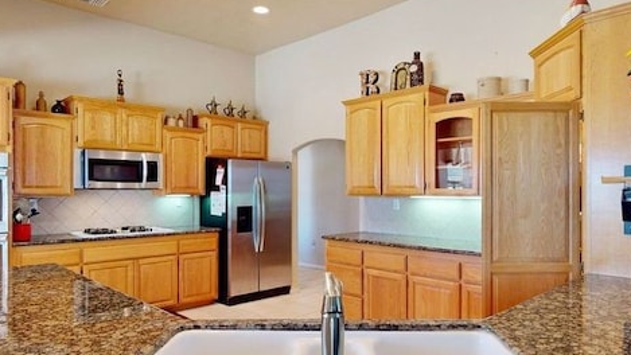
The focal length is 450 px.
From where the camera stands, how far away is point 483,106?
264 cm

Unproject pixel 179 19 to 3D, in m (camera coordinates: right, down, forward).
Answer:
(-1.48, -1.72, 5.09)

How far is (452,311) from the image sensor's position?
3424mm

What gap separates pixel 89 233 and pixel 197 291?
49.5 inches

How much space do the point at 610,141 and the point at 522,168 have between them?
18.0 inches

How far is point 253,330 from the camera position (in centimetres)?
146

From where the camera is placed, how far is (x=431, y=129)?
394 centimetres

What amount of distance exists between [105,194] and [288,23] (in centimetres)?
274

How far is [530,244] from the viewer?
2564 mm

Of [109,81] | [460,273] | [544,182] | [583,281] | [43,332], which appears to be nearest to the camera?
[43,332]

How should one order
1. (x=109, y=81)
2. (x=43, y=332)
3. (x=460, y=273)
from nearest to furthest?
(x=43, y=332)
(x=460, y=273)
(x=109, y=81)

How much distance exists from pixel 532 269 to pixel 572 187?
519 mm

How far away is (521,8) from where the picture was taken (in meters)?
3.69

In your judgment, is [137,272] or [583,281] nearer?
[583,281]

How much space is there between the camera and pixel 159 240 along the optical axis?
481 centimetres

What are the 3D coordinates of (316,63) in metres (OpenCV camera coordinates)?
(0.02, -1.35, 5.48)

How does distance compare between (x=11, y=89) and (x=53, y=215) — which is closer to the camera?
(x=11, y=89)

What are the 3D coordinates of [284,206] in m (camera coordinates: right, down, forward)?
(-0.37, 0.36, 5.61)

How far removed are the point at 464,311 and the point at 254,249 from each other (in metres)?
2.74

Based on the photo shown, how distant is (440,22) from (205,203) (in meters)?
3.32

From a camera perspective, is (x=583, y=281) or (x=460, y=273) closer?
(x=583, y=281)

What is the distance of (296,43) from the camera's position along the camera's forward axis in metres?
5.74

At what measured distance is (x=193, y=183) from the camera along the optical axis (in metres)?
5.34
